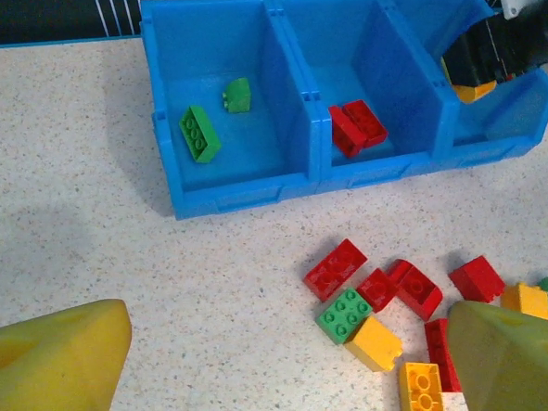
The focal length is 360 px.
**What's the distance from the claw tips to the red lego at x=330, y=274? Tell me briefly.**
The red lego at x=330, y=274 is 28.8 cm away.

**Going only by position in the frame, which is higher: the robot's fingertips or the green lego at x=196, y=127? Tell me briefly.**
In the frame, the green lego at x=196, y=127 appears higher than the robot's fingertips.

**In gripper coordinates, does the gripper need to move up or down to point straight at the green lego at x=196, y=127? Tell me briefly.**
Move the gripper down.

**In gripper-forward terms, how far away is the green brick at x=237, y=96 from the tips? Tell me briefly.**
39.6 cm forward.

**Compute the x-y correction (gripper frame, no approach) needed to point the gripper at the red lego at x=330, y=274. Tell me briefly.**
Move 4.5 cm right and 17.5 cm down.

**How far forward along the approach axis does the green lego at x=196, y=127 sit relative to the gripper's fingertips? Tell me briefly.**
34.6 cm or so.

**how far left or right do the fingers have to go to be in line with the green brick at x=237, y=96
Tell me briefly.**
It comes to 6.5 cm left.

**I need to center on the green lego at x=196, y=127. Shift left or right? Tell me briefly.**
From what I can see, left.

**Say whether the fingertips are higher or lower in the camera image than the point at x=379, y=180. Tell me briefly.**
In the camera image, the fingertips appear lower than the point at x=379, y=180.

